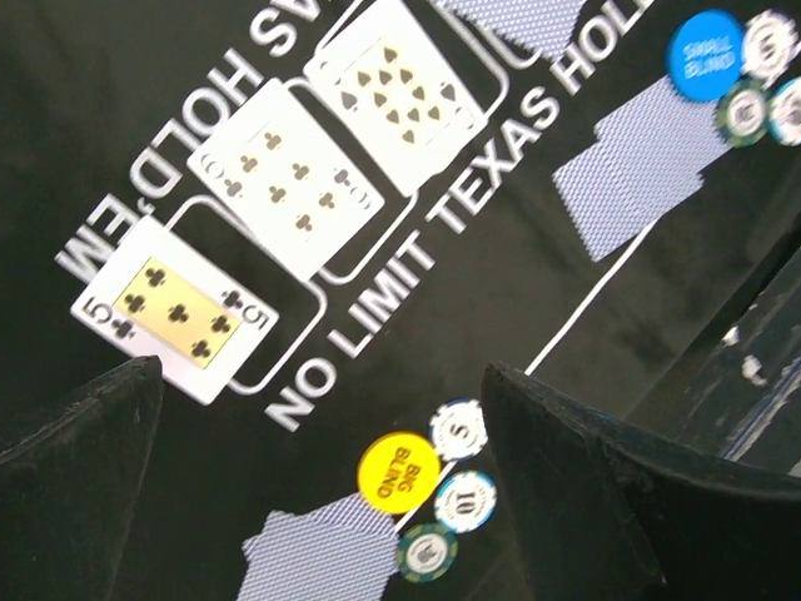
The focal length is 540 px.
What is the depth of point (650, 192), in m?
0.33
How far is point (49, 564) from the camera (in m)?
0.09
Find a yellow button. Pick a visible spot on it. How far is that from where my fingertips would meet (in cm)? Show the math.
Where the fingertips would meet: pixel (319, 370), depth ≈ 14.9 cm
Yellow button: pixel (398, 472), depth ≈ 32.3 cm
Forward = object depth - fingertip depth = 32.3 - 14.9 = 17.4 cm
Right of the fingertips ≈ 4.5 cm
Down from the fingertips ≈ 8.2 cm
Total distance = √(forward² + right² + down²) = √(17.4² + 4.5² + 8.2²) = 19.8 cm
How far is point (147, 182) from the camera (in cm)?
27.0
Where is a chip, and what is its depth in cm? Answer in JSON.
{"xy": [428, 547], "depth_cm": 33.7}
